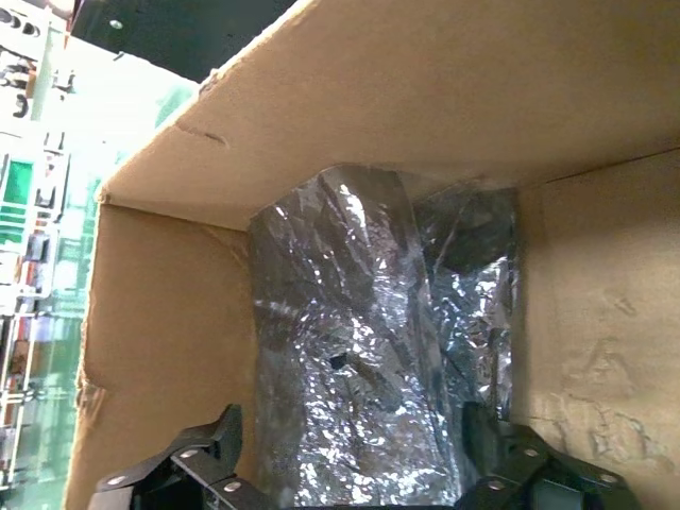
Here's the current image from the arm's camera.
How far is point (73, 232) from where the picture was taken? Roughly 497.4 centimetres.
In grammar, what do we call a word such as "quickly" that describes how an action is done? A word that describes how an action is done is called an adverb.
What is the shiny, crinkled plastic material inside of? The shiny plastic material is inside the cardboard container.
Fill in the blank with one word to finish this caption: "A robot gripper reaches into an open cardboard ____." Box
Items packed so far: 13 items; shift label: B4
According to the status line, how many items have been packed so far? So far, 13 items have been packed.
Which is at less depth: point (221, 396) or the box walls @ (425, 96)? The box walls @ (425, 96).
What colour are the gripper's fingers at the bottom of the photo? The gripper's fingers are black.
